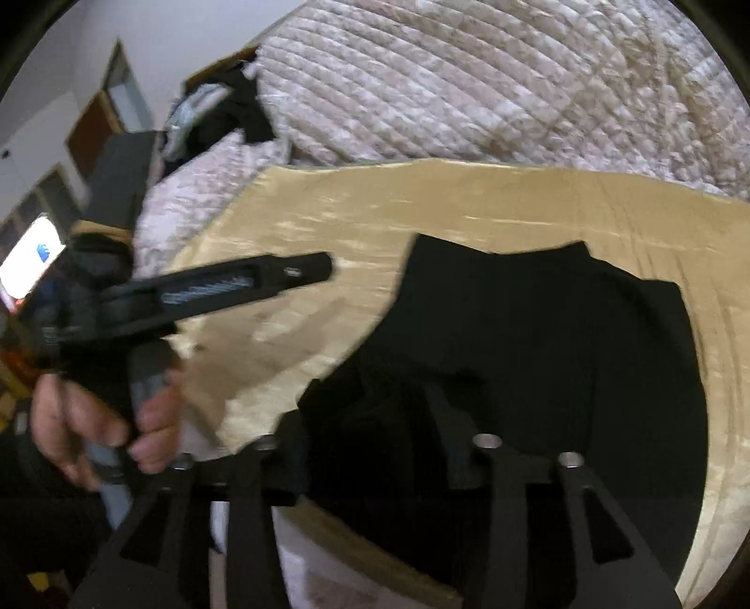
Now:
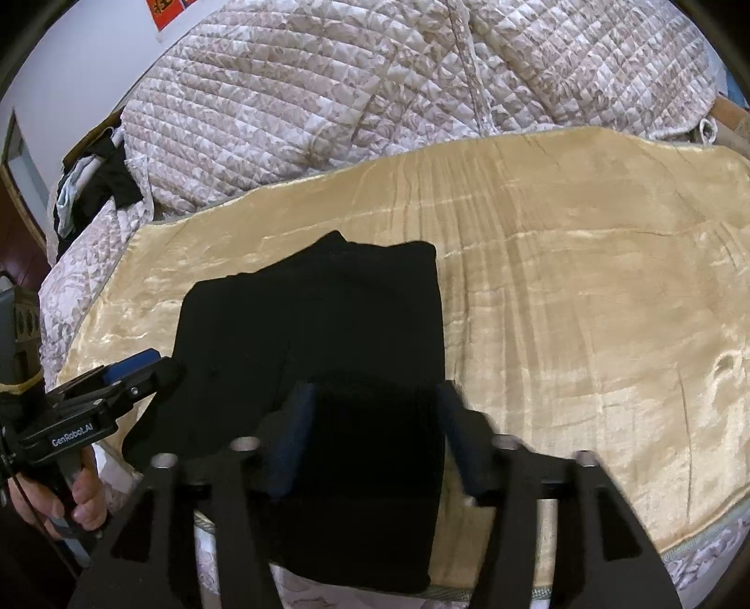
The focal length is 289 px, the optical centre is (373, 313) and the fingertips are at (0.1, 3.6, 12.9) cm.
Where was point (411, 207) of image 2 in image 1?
[637, 239]
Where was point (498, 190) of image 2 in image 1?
[703, 251]
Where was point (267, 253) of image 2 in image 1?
[481, 237]
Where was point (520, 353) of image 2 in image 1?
[736, 420]
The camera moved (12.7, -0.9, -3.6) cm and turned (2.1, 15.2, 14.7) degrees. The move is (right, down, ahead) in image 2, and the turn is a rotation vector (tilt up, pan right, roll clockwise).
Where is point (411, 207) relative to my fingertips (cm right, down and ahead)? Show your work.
Same point in image 1: (637, 239)
Lens distortion: too large to triangulate
Estimated depth ≈ 26.7 cm
Right of the camera ≈ 3.8 cm
Down from the camera ≈ -10.4 cm
Offset = (right, down, depth) - fingertips = (3.8, -10.4, 26.7) - (0.1, 3.6, 12.9) = (3.7, -14.0, 13.8) cm
Between the fingers? no
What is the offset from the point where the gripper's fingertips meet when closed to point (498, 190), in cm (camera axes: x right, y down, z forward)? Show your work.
Same point in image 1: (703, 251)
Lens distortion: too large to triangulate
Estimated depth ≈ 23.9 cm
Right of the camera ≈ 11.9 cm
Down from the camera ≈ -11.7 cm
Offset = (right, down, depth) - fingertips = (11.9, -11.7, 23.9) - (0.1, 3.6, 12.9) = (11.8, -15.3, 11.0) cm
Between the fingers? no
